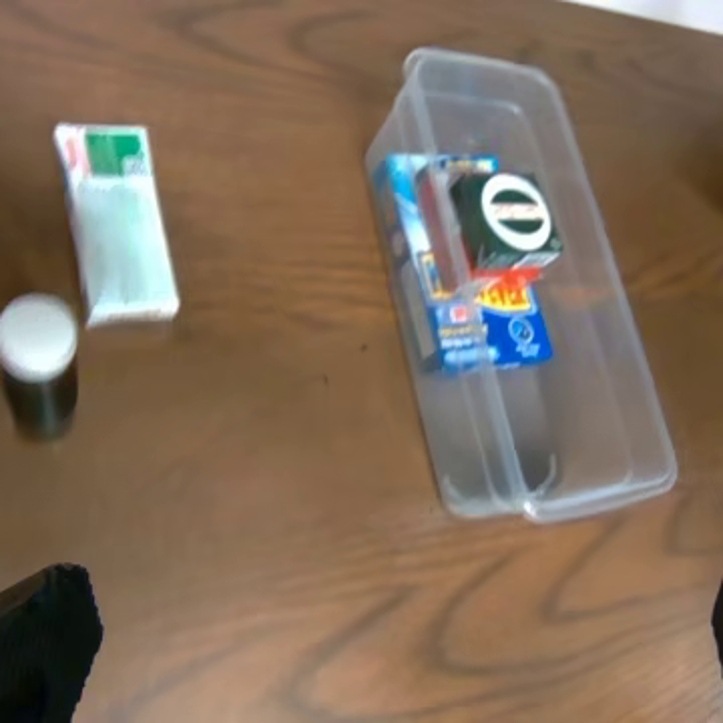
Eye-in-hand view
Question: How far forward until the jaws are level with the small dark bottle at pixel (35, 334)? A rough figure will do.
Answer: Roughly 17 centimetres

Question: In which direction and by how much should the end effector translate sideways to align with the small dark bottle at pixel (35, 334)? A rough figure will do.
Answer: 15 centimetres left

